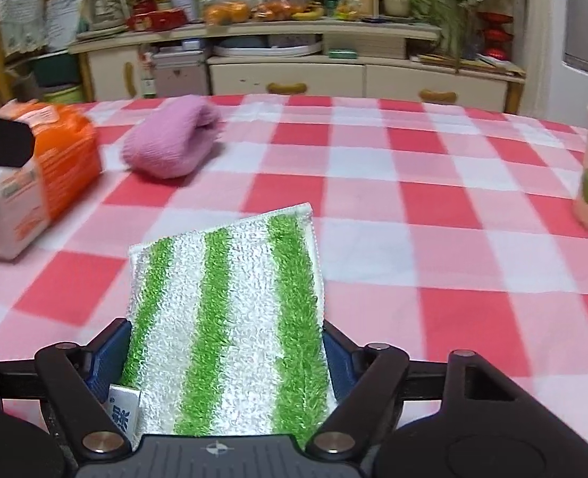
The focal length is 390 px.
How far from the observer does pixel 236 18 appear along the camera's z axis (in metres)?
1.19

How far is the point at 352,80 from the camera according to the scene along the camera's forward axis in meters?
1.27

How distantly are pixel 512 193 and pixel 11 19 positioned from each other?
1739mm

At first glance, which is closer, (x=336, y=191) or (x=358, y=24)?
(x=336, y=191)

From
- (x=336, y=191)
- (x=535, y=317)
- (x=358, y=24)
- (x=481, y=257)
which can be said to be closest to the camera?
(x=535, y=317)

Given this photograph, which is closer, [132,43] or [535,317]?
[535,317]

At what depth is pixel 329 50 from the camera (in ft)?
4.15

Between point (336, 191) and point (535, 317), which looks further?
point (336, 191)

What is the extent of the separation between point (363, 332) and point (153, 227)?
0.16 metres

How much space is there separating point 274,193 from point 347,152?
9.6cm

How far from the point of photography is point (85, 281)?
0.22m

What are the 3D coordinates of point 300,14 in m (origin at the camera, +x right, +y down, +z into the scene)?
(0.049, -0.751, 1.191)

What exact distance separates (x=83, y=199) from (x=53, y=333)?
14.5cm

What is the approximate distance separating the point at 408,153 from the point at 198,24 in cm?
121.3

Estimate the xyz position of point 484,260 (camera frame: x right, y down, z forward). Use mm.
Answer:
(124, 14, 235)

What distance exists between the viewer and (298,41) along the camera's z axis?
1.27 m

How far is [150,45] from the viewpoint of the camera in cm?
127.6

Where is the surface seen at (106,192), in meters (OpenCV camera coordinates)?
(-0.152, -0.038, 0.298)

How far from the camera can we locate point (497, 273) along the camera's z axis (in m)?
0.23

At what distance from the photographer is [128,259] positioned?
0.23m

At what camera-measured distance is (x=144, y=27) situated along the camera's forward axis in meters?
1.24

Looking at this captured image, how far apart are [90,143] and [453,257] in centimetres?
28.4

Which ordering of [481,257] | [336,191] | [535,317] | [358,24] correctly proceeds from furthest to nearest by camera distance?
1. [358,24]
2. [336,191]
3. [481,257]
4. [535,317]
